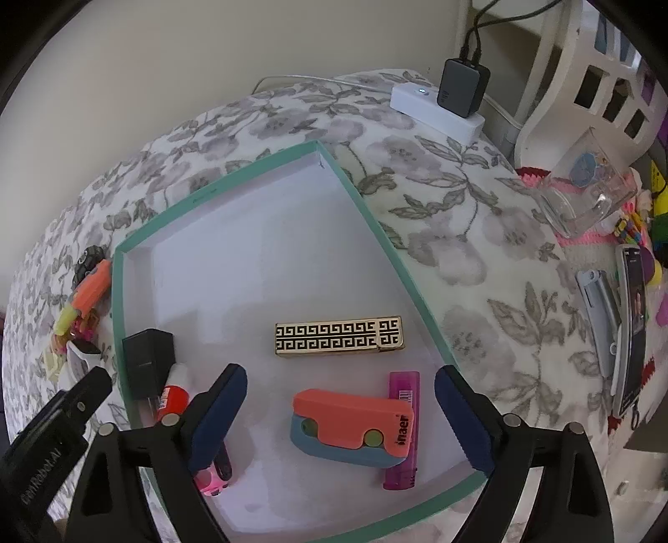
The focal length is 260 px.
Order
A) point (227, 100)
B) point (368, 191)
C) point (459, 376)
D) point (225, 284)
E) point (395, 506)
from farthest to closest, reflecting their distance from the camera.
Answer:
point (227, 100) > point (368, 191) > point (225, 284) > point (395, 506) > point (459, 376)

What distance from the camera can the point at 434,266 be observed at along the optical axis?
185 mm

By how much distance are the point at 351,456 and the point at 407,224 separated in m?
0.17

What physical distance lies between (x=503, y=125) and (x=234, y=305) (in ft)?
1.41

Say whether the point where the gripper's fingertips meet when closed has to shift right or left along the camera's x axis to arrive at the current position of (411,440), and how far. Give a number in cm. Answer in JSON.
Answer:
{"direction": "right", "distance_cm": 4.3}

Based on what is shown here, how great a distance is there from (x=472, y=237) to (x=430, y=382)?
4.84 inches

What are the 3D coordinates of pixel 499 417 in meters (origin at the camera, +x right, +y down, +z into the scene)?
(0.055, 0.042, 0.067)

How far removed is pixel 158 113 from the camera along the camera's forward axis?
0.28 meters

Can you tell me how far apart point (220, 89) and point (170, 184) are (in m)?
0.21

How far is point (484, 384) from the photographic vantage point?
0.502 feet

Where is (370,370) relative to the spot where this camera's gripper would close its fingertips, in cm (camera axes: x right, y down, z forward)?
(2.0, 1.3, 3.2)

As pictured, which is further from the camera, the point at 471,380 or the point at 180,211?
the point at 180,211

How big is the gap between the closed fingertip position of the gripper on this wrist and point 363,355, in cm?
3.8

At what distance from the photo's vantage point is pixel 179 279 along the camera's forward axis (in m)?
0.20

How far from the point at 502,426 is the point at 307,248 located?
17.1 cm

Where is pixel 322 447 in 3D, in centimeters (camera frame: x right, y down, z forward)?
(-0.9, 8.8, 12.8)

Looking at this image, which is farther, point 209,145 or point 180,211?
point 209,145

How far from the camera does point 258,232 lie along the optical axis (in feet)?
0.67

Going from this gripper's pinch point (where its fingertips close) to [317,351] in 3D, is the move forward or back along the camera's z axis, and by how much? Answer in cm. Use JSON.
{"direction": "forward", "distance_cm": 2.3}

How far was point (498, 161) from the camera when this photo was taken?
22.3 centimetres

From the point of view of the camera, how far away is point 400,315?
0.512 feet

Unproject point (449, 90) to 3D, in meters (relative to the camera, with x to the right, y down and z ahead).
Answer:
(0.119, -0.217, 0.190)

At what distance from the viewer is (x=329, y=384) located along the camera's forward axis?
0.16 m

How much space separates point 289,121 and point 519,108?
321 mm

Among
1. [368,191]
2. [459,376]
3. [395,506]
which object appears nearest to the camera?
[459,376]

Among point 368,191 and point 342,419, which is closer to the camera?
point 342,419

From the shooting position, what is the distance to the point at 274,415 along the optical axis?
15.5cm
